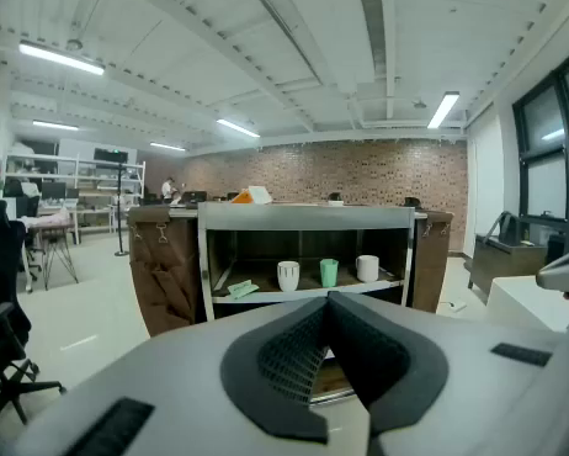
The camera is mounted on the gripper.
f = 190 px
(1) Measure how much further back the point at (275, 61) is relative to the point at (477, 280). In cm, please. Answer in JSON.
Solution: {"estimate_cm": 45}
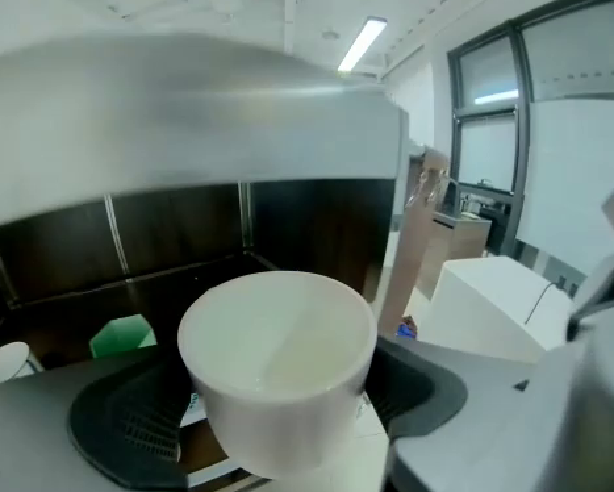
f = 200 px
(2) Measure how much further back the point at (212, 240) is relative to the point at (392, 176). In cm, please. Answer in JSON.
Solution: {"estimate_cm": 31}
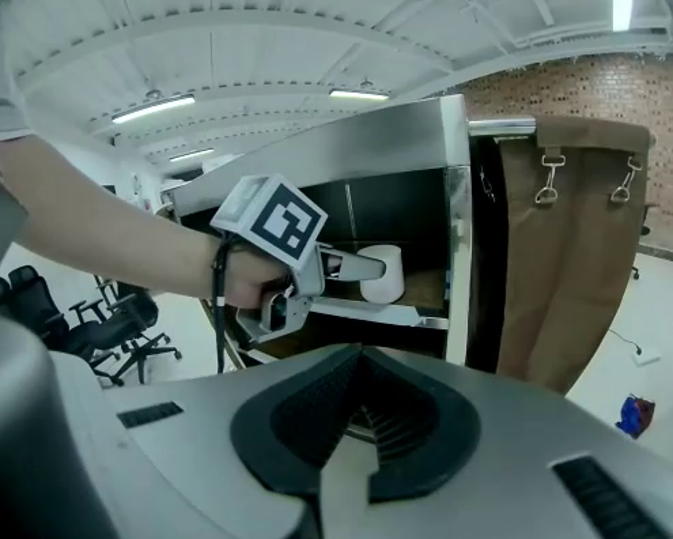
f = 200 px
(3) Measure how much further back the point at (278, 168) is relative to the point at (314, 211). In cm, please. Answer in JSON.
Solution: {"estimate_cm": 10}
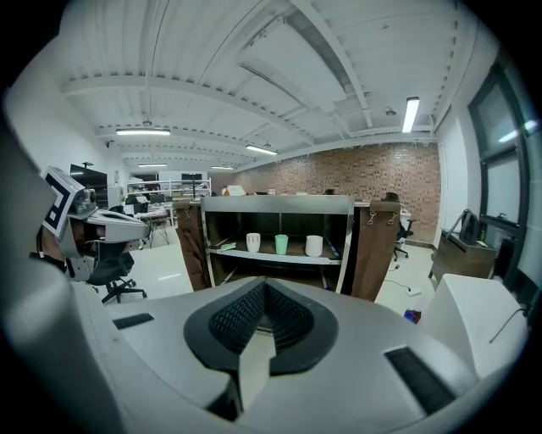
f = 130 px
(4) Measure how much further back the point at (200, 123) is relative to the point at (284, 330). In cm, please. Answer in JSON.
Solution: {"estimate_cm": 242}
